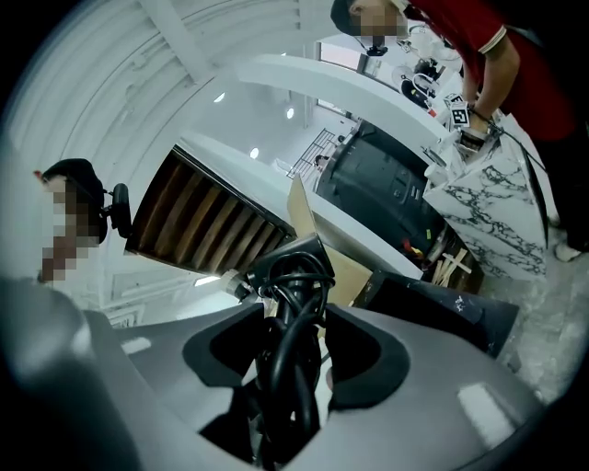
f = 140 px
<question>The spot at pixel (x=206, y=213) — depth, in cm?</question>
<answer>155 cm.</answer>
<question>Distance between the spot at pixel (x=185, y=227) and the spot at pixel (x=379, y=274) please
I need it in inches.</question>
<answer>80 in.</answer>
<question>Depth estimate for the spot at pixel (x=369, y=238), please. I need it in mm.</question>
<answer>725 mm.</answer>
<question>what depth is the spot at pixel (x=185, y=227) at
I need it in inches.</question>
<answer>60 in.</answer>
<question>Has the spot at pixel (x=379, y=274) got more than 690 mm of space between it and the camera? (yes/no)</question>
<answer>No.</answer>
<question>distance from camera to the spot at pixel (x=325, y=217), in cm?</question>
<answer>75 cm.</answer>
